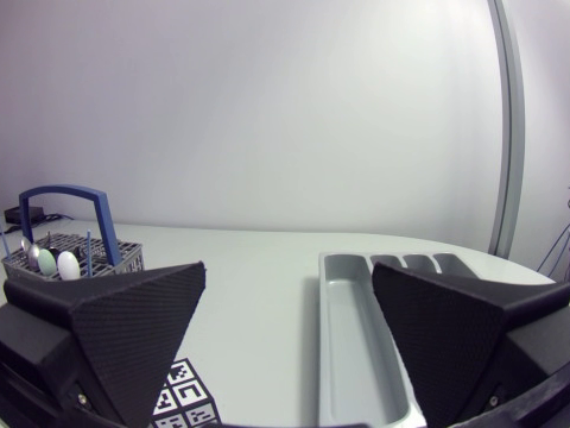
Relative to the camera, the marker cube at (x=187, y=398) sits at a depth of 6.9 inches.
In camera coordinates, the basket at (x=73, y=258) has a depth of 8.9 inches.
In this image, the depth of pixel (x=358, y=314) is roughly 15.5 inches.
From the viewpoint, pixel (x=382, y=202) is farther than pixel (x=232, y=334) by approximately 17.6 inches.
